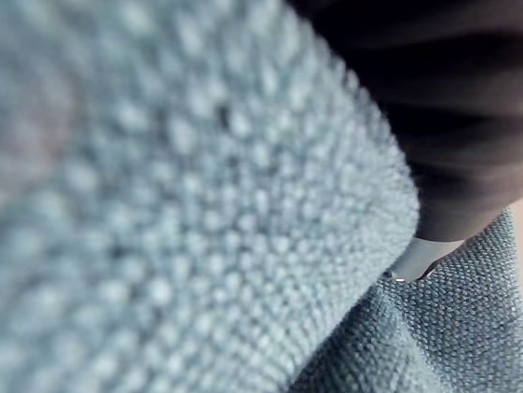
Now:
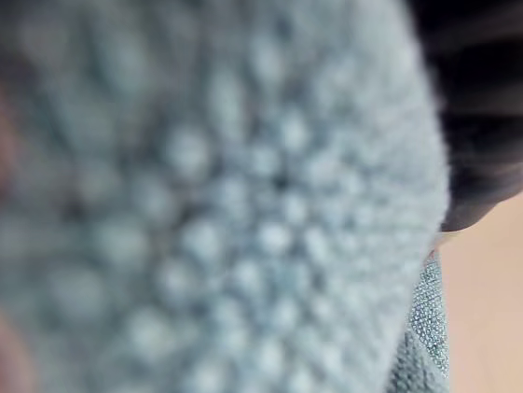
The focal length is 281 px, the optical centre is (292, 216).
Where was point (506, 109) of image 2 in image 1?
on the gripper
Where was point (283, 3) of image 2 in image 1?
out of view
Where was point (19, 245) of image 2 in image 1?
out of view
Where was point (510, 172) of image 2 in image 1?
on the gripper
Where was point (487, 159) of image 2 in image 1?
on the gripper
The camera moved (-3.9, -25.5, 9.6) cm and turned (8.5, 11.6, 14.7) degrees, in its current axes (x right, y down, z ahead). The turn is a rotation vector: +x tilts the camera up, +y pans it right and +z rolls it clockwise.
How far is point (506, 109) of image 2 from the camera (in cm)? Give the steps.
Match in image 1: it moves with the camera, so can't triangulate
Depth by eye ≈ 6.5 cm
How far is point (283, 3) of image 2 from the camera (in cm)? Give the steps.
Match in image 1: out of view, so can't triangulate
Depth by eye ≈ 4.7 cm
